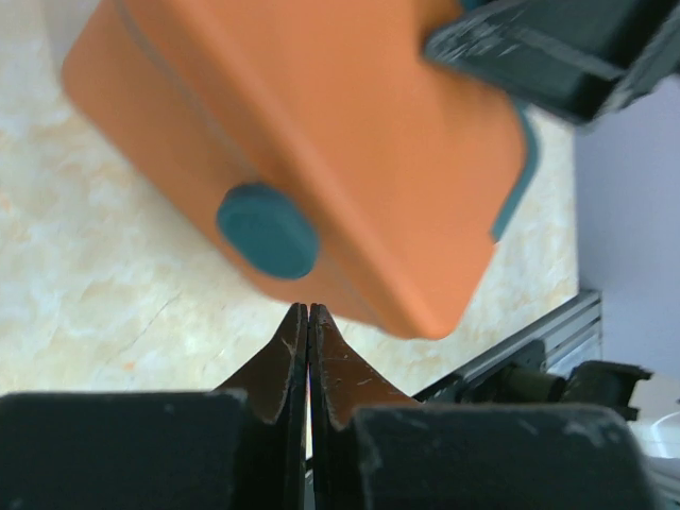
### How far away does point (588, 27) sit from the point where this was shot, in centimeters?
18.8 cm

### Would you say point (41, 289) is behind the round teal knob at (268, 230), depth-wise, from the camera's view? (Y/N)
Y

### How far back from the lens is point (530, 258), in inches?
24.4 in

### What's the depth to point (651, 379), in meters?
0.456 m

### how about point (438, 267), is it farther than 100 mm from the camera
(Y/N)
Y

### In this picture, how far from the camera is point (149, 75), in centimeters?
17.2 cm

